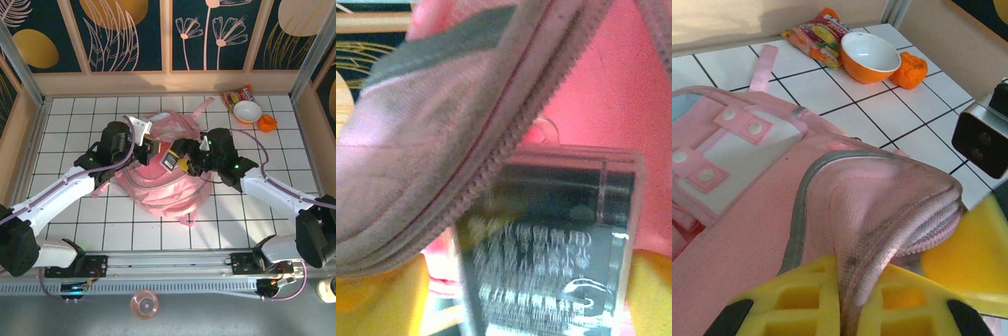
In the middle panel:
Operator: How far above or below the gripper's pointing line does the small dark rectangular school supply at (548, 253) sit in the in-hand camera? Report lengths in mm.
Robot: 15 up
Operator: Which way, and how far, should the hand shift sideways to be centered on the small dark rectangular school supply at (548, 253)? Report lengths in mm.
Robot: 6 to the right
